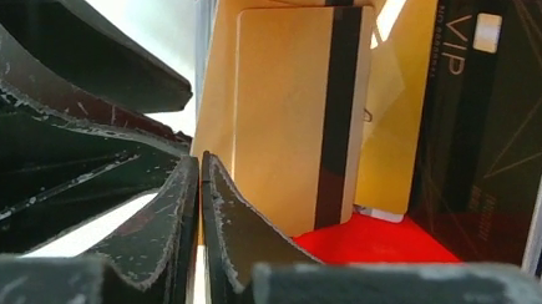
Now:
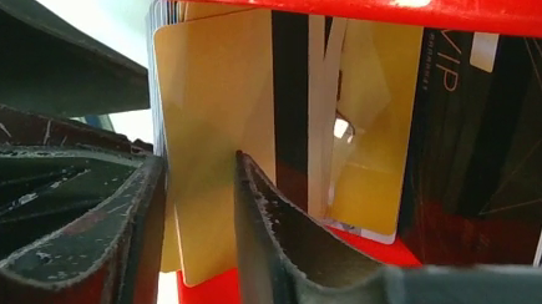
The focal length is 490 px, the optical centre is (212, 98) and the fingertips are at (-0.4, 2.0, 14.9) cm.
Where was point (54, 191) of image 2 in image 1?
[104, 174]
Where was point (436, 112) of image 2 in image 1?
[443, 95]
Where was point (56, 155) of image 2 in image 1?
[120, 136]
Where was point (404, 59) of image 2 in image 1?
[417, 50]
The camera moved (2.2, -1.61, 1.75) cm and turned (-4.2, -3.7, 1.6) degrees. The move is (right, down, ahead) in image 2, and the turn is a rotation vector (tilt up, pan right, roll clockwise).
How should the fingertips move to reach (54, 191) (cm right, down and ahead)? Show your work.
Same point in image 1: (104, 174)
Lens distortion: small
Without the rotation = (104, 174) rotated by (4.2, 3.7, -1.6) degrees = (139, 139)
Parallax in x = 139 - 54 = 85 px
Pixels from centre = 139 - 212 = -73 px
Depth = (focal length · move right - pixels from centre · move ahead) / parallax = (490 · 2.2 - (-73) · 1.75) / 85 = (1078 - (-127.75)) / 85 = 1205.75 / 85 = 14.2 cm
Right of the camera = (x - centre x) · depth / focal length = (54 - 212) · 14.2 / 490 = -4.6 cm
Down from the camera = (y - centre y) · depth / focal length = (191 - 98) · 14.2 / 490 = 2.7 cm
Offset = (right, down, depth) - fingertips = (-4.6, 2.7, 14.2) - (-0.4, 2.0, 14.9) = (-4.2, 0.7, -0.7) cm
Is that point where the fingertips would close? maybe
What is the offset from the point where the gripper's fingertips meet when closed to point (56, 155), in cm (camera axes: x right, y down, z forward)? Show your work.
Same point in image 1: (120, 136)
Lens distortion: small
Without the rotation = (120, 136) rotated by (4.2, 3.7, -1.6) degrees = (153, 102)
Parallax in x = 153 - 56 = 97 px
Pixels from centre = 153 - 212 = -59 px
Depth = (focal length · move right - pixels from centre · move ahead) / parallax = (490 · 2.2 - (-59) · 1.75) / 97 = (1078 - (-103.25)) / 97 = 1181.25 / 97 = 12.2 cm
Right of the camera = (x - centre x) · depth / focal length = (56 - 212) · 12.2 / 490 = -3.9 cm
Down from the camera = (y - centre y) · depth / focal length = (155 - 98) · 12.2 / 490 = 1.4 cm
Offset = (right, down, depth) - fingertips = (-3.9, 1.4, 12.2) - (-0.4, 2.0, 14.9) = (-3.5, -0.6, -2.7) cm
Is that point where the fingertips would close? no
